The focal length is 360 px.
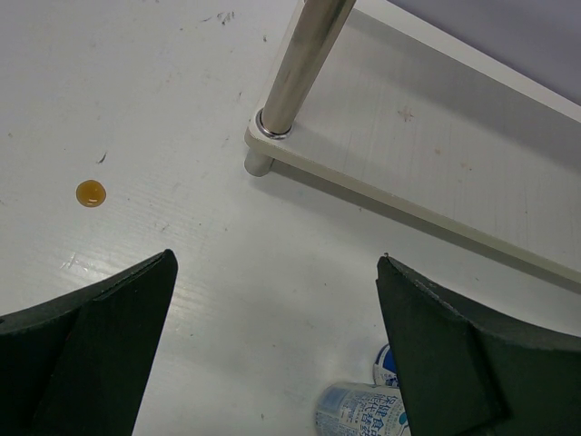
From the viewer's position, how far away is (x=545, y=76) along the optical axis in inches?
20.76

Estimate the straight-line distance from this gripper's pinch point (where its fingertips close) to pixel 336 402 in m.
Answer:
0.154

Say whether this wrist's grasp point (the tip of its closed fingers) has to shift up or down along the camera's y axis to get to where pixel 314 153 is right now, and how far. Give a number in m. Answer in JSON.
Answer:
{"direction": "up", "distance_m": 0.070}

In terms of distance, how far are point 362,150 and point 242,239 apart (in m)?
0.126

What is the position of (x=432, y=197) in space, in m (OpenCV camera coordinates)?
(0.122, -0.019, 0.301)

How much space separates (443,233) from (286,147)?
205 mm

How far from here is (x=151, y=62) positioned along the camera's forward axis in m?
0.341

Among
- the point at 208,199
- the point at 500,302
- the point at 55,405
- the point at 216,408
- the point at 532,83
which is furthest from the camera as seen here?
the point at 532,83

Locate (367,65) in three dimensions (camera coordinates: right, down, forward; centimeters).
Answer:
(7.4, -14.6, 33.3)

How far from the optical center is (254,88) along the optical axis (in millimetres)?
366

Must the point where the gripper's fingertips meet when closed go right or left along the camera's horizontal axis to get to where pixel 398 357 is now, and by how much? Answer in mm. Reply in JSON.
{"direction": "right", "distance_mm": 43}

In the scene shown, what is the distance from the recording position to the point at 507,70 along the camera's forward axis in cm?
51.4

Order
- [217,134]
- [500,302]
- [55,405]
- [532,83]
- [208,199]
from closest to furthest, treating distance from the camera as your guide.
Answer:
[55,405]
[208,199]
[217,134]
[500,302]
[532,83]

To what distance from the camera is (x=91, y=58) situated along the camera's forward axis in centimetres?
32.3

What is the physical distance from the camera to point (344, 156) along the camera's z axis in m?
0.287

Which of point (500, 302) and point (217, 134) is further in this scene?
point (500, 302)

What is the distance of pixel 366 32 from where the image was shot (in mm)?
350

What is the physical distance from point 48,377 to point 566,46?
25.81 inches

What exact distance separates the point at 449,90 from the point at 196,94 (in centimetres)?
25.3

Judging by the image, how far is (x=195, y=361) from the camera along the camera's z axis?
26.1 centimetres

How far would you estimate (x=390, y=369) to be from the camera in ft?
0.991

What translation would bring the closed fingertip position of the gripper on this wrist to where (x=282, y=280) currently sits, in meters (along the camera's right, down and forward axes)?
(0.000, 0.033, 0.154)

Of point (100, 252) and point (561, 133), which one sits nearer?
point (100, 252)

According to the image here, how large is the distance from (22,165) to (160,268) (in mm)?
221

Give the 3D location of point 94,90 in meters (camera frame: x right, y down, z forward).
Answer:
(-0.173, -0.116, 0.313)

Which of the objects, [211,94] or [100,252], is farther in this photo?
[211,94]

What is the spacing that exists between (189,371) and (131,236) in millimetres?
112
